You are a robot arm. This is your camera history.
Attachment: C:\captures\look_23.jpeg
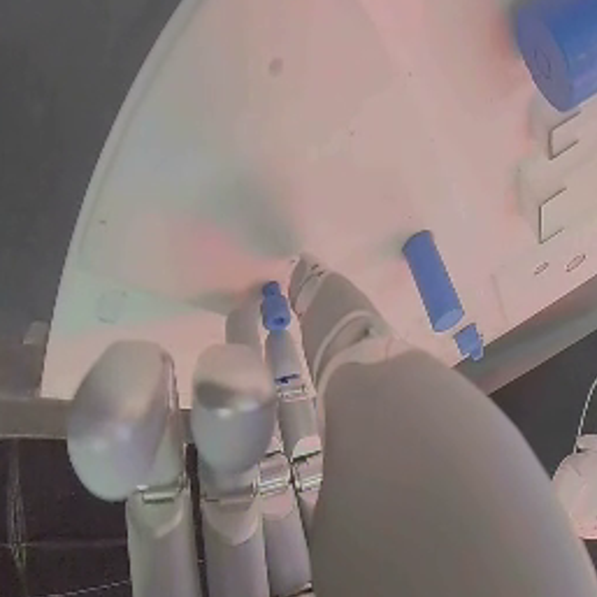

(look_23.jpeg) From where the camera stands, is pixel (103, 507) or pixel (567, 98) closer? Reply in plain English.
Looking at pixel (103, 507) and pixel (567, 98), the camera sits closer to pixel (567, 98).
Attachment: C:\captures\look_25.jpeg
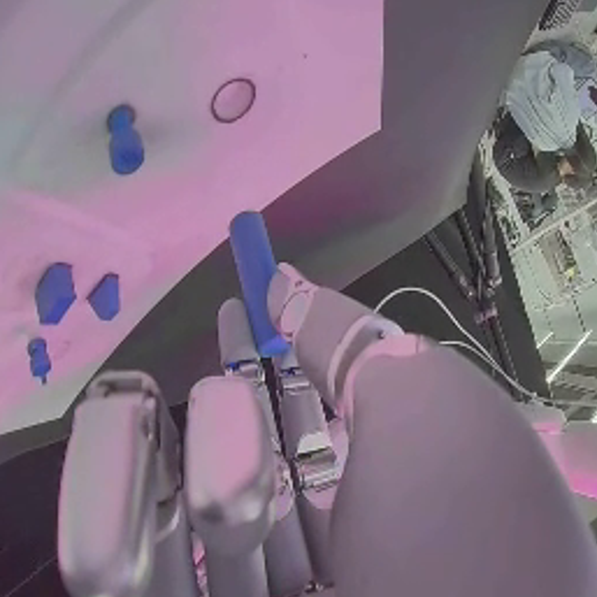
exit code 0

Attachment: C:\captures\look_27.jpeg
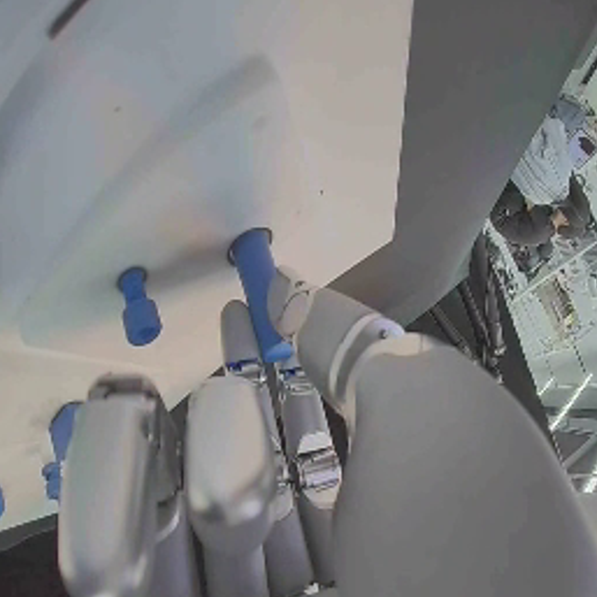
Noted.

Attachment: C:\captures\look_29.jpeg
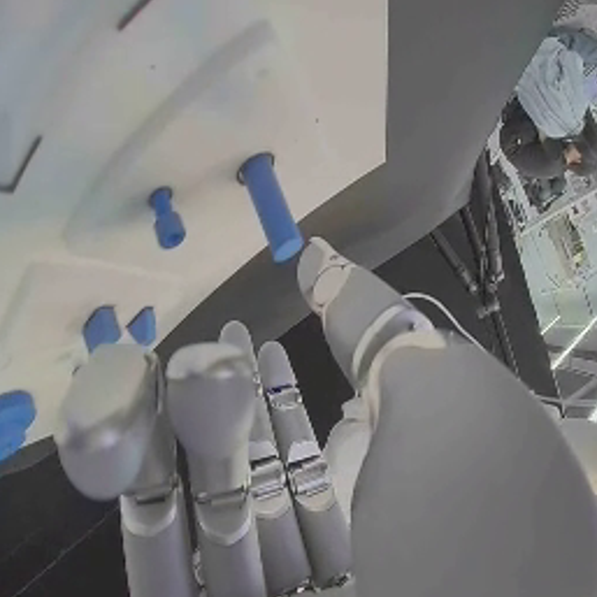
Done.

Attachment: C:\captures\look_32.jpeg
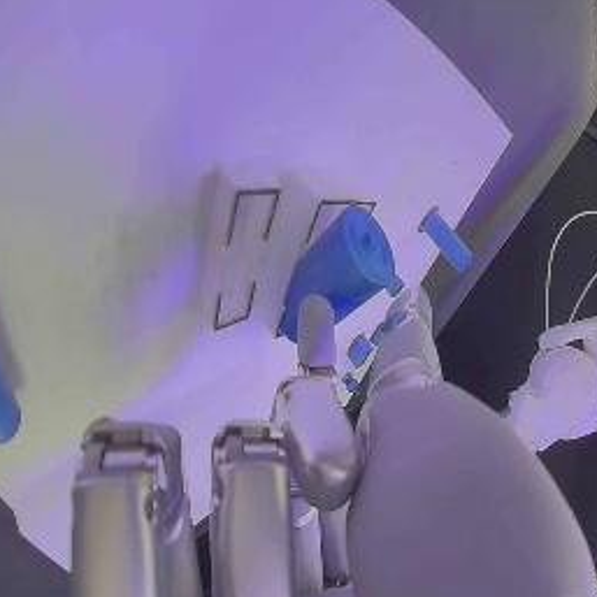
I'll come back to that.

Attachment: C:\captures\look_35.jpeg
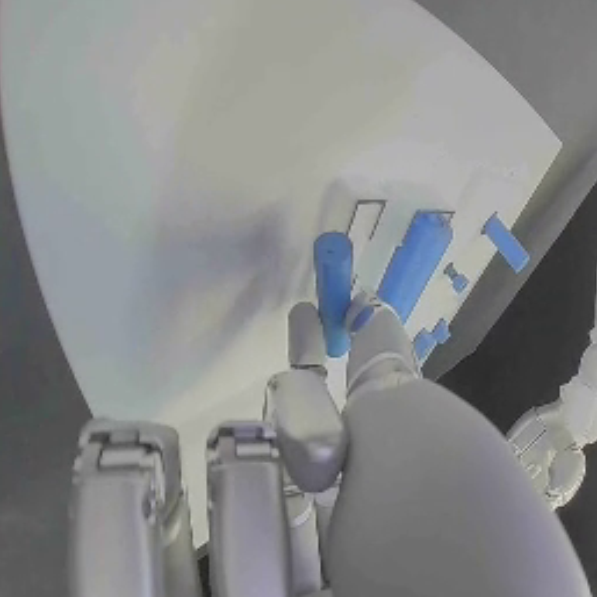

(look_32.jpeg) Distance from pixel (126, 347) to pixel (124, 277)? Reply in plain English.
Straight-line distance, pixel (124, 277) to pixel (126, 347): 2.9 cm.
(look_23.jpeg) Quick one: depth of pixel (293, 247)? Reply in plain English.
The z-distance from the camera to pixel (293, 247) is 15.2 cm.
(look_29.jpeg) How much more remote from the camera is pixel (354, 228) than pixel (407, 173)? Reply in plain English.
From the camera, pixel (354, 228) is more distant than pixel (407, 173) by 7.0 cm.
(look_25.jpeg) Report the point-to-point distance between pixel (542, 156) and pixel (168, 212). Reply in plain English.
Pixel (168, 212) lies at a distance from pixel (542, 156) of about 217.8 cm.
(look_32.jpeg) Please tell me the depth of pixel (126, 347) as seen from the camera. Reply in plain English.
The camera's distance to pixel (126, 347) comes out to 12.2 cm.
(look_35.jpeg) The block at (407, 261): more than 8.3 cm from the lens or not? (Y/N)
Y
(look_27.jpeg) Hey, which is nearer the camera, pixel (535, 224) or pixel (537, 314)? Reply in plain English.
Measured from the camera, the closer of pixel (535, 224) and pixel (537, 314) is pixel (535, 224).
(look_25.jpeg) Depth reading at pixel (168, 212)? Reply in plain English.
The distance between the lens and pixel (168, 212) is 18.1 cm.
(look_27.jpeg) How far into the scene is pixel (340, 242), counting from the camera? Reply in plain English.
Relative to the camera, pixel (340, 242) sits at a depth of 19.3 cm.
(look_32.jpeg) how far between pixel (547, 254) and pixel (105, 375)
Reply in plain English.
The real-world distance between pixel (547, 254) and pixel (105, 375) is approximately 73.9 cm.
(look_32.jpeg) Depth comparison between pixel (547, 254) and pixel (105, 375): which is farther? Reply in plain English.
For pixel (547, 254) versus pixel (105, 375), the deeper object is pixel (547, 254).
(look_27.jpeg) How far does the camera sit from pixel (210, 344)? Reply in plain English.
The range from the camera to pixel (210, 344) is 19.7 cm.
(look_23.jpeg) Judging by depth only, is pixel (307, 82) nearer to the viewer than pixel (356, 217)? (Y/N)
Y
